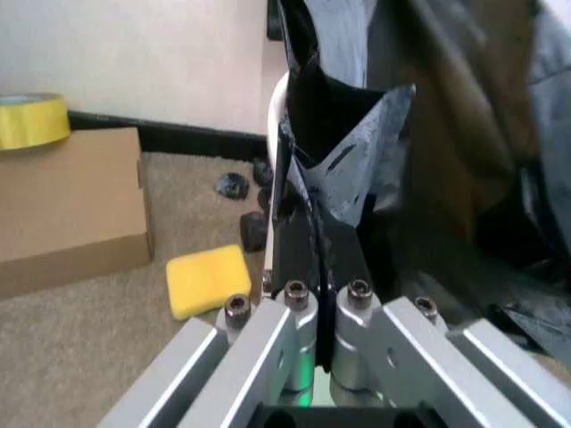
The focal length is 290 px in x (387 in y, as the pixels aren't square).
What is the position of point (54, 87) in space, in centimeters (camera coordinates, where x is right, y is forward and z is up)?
(-37.3, 46.2, 15.5)

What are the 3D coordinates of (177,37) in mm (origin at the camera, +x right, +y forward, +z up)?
(-166, 442, 206)

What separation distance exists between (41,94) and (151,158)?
0.18 m

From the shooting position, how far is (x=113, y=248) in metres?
0.39

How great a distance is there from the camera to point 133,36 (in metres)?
0.43

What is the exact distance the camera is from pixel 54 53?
0.43 meters

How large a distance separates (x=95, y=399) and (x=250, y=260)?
245 mm

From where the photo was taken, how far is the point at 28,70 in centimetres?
43.8

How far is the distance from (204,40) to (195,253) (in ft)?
0.82

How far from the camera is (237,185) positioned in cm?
56.0

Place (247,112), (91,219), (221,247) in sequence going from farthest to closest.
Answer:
(247,112)
(221,247)
(91,219)

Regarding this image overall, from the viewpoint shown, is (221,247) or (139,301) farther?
(221,247)

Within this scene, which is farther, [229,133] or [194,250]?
[229,133]

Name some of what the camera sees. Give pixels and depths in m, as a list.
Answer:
- yellow sponge (208, 279): 0.417 m

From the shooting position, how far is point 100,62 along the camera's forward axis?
0.44 metres

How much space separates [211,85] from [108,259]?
266 mm

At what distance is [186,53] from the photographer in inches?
18.14

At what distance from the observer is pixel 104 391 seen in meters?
0.32
